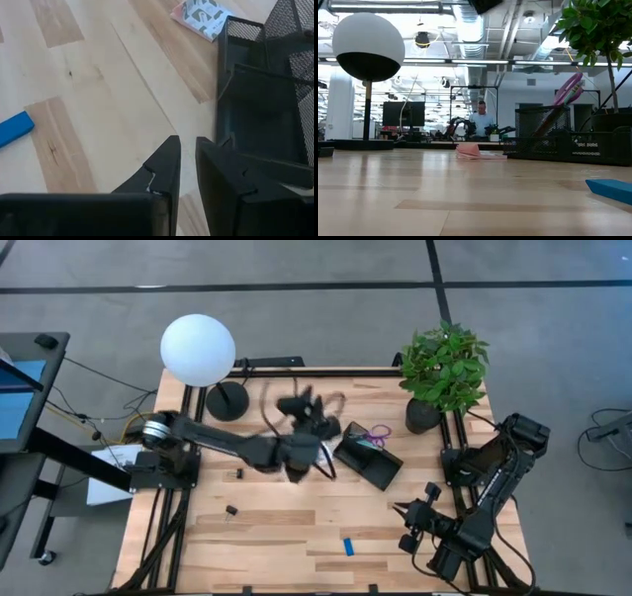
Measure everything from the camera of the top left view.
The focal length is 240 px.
The white patterned packet at [201, 13] sits 14.4 inches from the camera.
Before approaching the white patterned packet at [201, 13], the arm must first move 1.7 inches right and 2.2 inches up.
Measured left/right from the fingertips, the blue block at [3, 132] sits 6.4 inches left.
